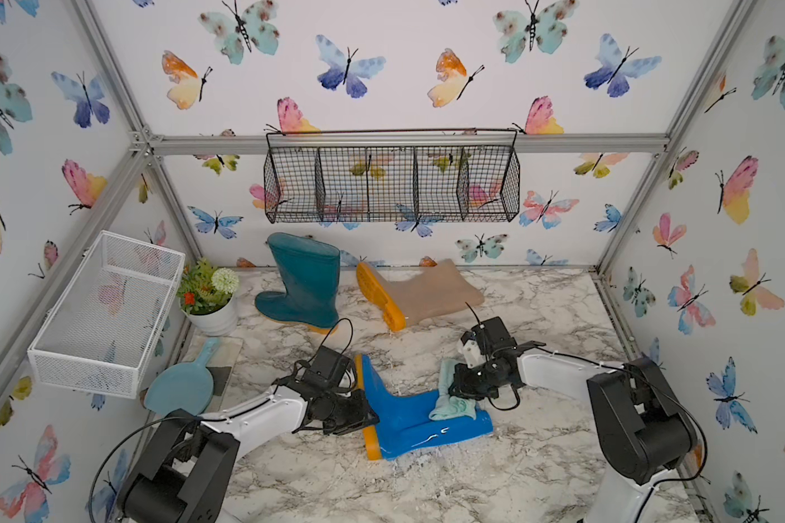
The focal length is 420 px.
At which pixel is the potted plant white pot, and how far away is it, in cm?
(220, 320), 102.0 cm
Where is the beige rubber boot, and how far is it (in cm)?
(443, 286), 118.1 cm
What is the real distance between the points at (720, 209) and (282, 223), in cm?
91.1
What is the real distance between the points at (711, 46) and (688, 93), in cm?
8.6
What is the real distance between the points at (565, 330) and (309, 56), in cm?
87.9
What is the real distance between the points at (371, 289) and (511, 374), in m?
0.489
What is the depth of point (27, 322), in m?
0.611
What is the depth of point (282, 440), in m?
0.909
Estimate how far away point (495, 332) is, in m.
0.801
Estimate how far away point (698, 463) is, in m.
0.904
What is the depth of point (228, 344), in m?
1.062
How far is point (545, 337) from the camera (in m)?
1.083
